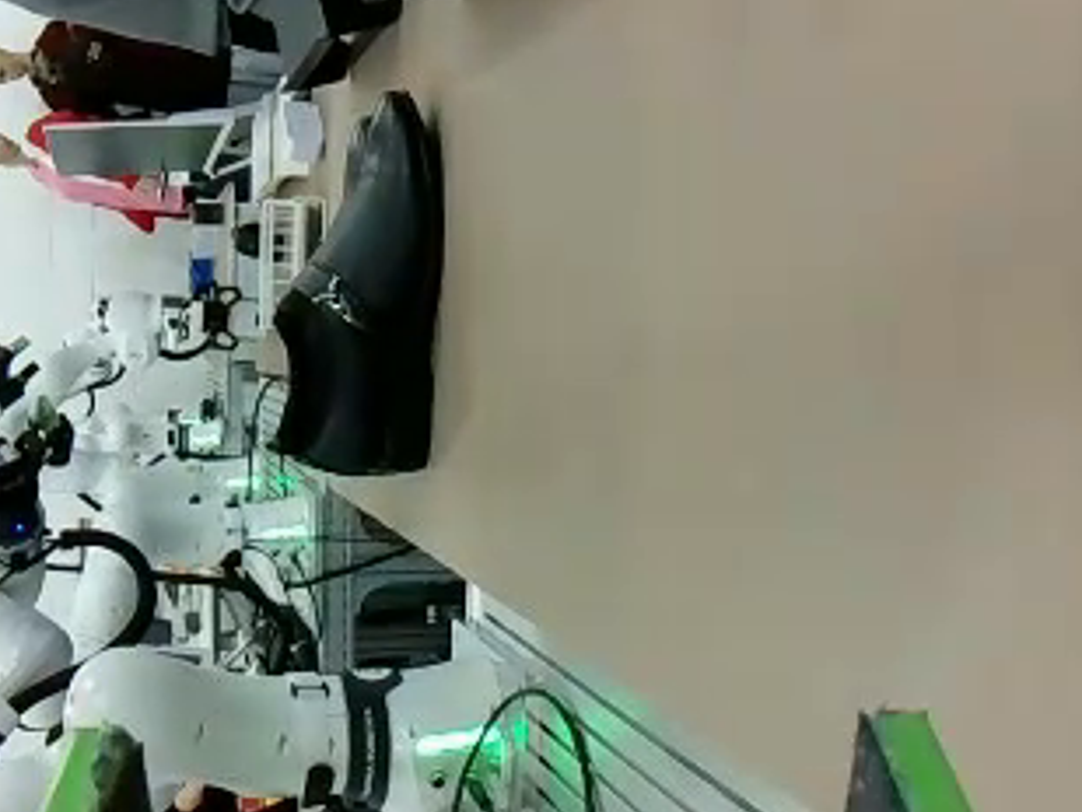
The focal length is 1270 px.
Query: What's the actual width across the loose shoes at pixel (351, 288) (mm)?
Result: 98 mm.
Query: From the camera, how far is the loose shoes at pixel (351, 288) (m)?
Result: 0.859 m.
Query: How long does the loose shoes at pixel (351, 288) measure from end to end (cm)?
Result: 26.3 cm.
